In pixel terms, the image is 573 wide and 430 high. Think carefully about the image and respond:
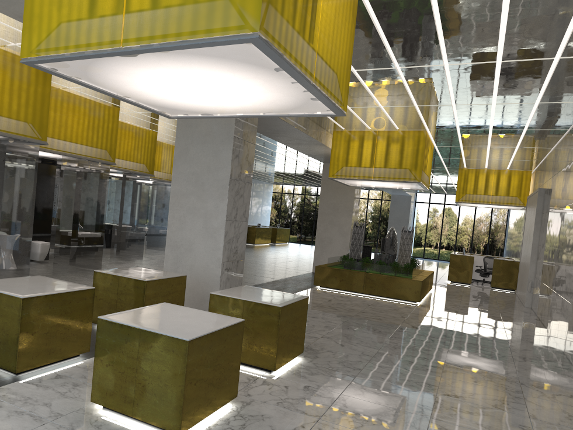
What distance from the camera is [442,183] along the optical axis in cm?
3815

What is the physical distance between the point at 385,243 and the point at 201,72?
17.6 m

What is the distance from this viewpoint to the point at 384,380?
8931 millimetres

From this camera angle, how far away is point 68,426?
514cm

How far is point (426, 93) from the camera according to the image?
1338cm

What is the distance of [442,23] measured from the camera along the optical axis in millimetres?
8856

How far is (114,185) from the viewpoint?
2534cm

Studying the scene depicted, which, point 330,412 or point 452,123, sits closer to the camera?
point 330,412

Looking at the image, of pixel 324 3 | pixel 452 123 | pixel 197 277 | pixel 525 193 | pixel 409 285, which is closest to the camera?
pixel 324 3

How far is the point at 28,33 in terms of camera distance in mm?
5425

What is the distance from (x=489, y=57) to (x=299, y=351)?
655cm

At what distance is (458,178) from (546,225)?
8783mm

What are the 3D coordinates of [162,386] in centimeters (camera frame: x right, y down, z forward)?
(-136, 191, 536)

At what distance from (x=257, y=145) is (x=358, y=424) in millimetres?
19031

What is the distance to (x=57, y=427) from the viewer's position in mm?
5065

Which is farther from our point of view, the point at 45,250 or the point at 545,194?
the point at 545,194

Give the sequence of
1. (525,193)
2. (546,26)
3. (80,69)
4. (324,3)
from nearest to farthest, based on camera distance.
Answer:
(80,69)
(324,3)
(546,26)
(525,193)

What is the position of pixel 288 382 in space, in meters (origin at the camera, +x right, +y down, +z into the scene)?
(0.01, 2.62, 7.98)

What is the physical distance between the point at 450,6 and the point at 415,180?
34.5 ft

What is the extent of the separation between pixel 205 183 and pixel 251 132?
1.85m

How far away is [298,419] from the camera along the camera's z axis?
6551 mm

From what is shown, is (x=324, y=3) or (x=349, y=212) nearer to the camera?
(x=324, y=3)

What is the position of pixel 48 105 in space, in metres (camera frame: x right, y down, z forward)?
(-6.02, -2.84, 11.88)
